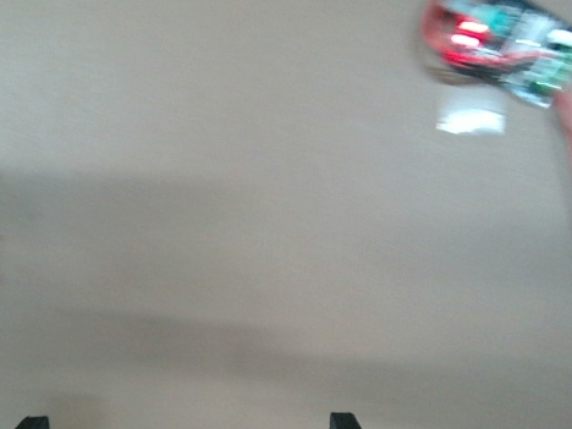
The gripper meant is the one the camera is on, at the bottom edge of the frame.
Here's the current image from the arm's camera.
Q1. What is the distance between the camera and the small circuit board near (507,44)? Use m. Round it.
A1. 0.21 meters

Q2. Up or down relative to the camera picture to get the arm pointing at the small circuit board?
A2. up

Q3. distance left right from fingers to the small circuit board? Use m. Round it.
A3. right: 0.14 meters

